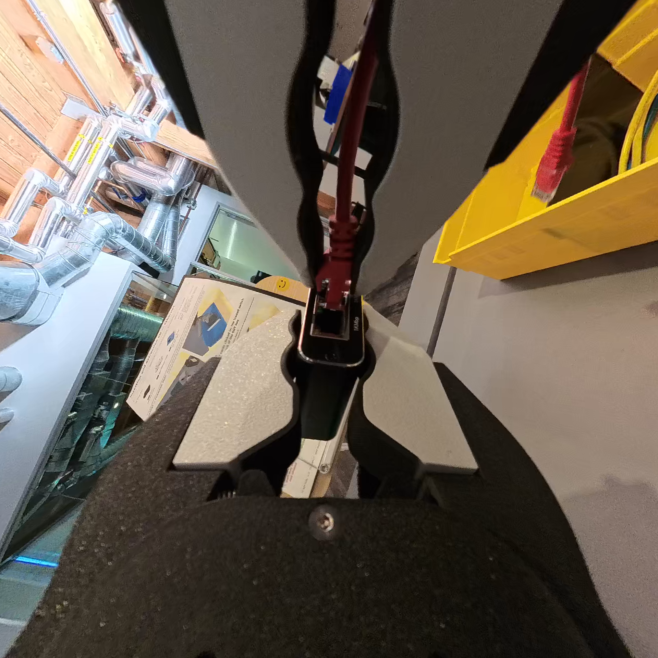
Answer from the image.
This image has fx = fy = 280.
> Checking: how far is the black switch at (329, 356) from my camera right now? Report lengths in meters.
0.090 m
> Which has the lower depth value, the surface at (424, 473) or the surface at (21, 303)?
The surface at (424, 473)
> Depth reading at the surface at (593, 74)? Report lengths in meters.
0.280 m
